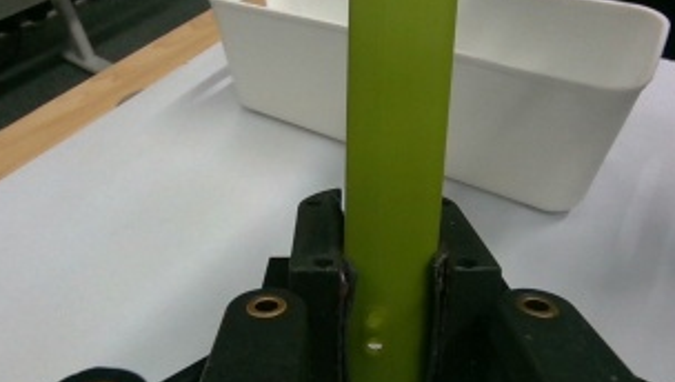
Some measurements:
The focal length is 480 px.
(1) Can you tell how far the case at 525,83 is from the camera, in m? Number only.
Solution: 0.247
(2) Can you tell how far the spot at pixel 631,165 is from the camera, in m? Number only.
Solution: 0.327
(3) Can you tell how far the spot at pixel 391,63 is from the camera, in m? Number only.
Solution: 0.075
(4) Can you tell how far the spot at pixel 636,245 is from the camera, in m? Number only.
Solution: 0.279
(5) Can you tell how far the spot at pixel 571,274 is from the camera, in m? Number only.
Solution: 0.266
